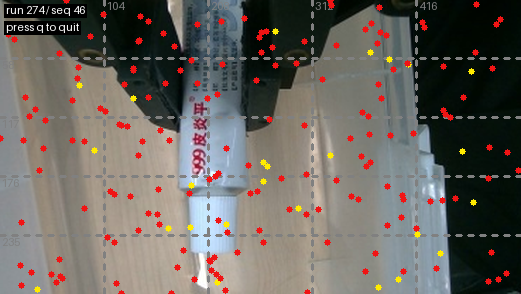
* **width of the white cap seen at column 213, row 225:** 13 millimeters
